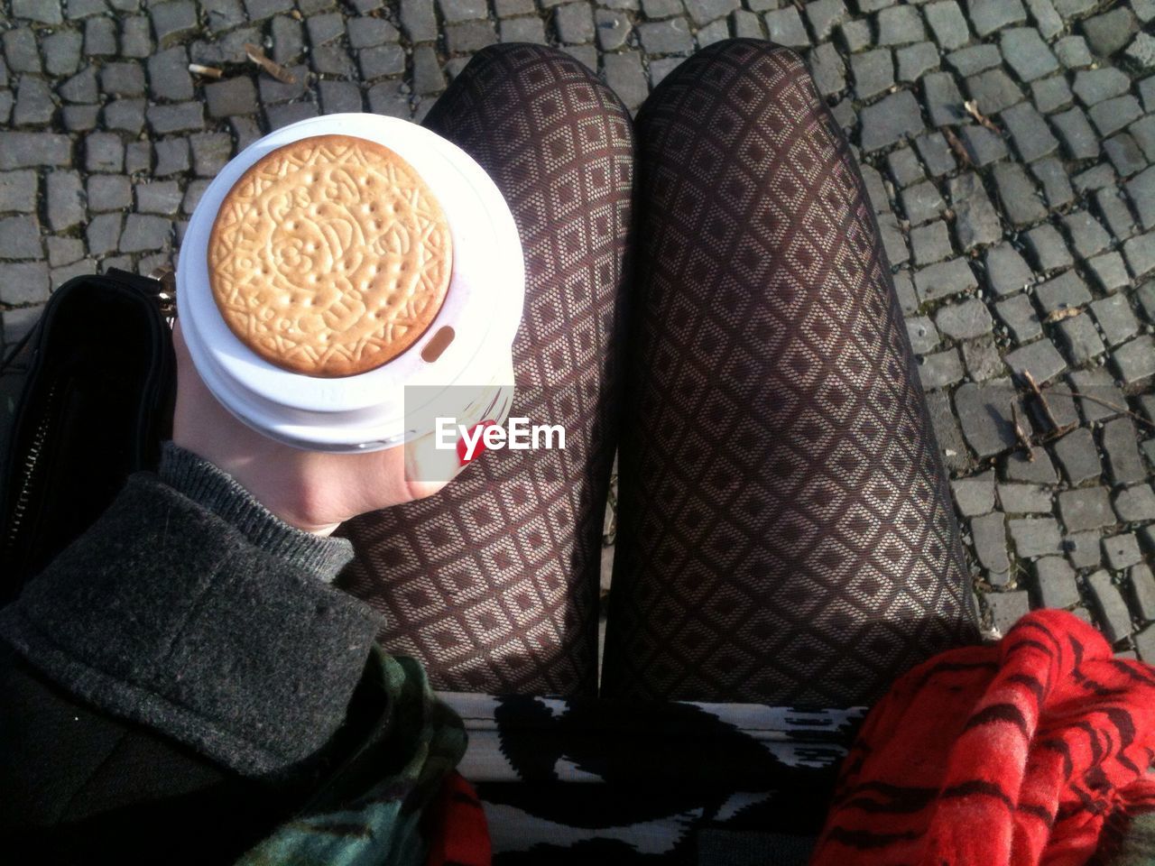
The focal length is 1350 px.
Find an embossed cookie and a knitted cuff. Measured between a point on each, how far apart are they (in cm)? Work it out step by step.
Embossed cookie: pixel (330, 255), depth ≈ 37.4 cm
Knitted cuff: pixel (250, 512), depth ≈ 40.5 cm
Offset in the image plane ≈ 7.9 cm
Depth offset = 40.5 - 37.4 = 3.1 cm
Straight-line distance = sqrt(offset in the image plane^2 + depth offset^2) = sqrt(7.9^2 + 3.1^2) = 8.5 cm
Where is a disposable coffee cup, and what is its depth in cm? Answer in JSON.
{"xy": [426, 363], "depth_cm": 37.1}
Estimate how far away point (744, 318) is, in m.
0.526
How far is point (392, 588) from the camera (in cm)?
49.5
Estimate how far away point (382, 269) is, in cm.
37.4
